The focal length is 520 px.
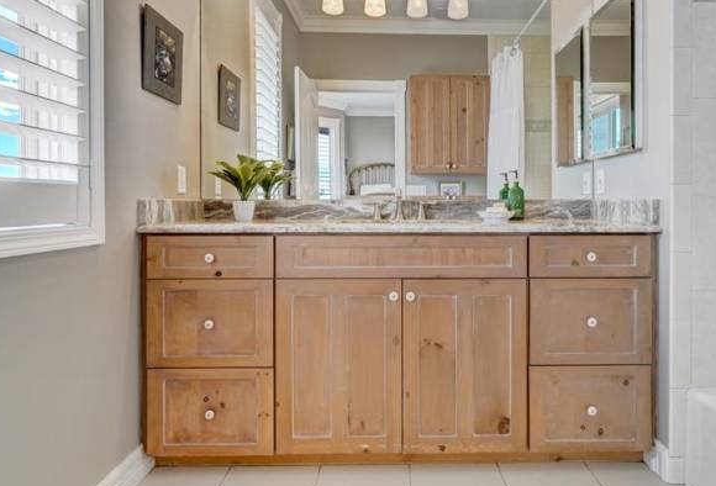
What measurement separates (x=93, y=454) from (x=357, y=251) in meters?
1.00

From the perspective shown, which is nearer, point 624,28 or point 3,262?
point 3,262

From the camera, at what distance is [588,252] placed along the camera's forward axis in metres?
1.80

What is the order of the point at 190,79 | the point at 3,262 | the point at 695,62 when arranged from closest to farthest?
the point at 3,262, the point at 695,62, the point at 190,79

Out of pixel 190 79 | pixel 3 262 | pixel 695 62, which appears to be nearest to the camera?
pixel 3 262

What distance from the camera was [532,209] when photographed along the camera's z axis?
2.35 m

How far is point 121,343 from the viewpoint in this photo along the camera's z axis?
1.79 meters

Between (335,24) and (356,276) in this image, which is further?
(335,24)

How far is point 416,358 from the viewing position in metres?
1.86

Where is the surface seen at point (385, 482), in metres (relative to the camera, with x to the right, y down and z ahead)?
(0.10, 0.82, 1.85)

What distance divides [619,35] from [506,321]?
4.07 feet

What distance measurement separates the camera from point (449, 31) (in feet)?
7.69

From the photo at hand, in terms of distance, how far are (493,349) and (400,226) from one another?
21.5 inches

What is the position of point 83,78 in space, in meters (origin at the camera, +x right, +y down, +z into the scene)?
(-0.79, -0.48, 1.53)

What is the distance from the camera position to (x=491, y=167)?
237 cm

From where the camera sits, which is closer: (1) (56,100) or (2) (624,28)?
(1) (56,100)

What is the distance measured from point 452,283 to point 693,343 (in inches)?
33.3

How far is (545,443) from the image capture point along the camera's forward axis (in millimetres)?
1845

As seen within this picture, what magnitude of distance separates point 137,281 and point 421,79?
147cm

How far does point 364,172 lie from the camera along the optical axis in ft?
7.97

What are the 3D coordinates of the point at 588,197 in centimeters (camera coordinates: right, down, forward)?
(108, -21, 233)

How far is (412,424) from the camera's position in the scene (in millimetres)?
1873

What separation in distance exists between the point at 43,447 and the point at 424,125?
181 cm
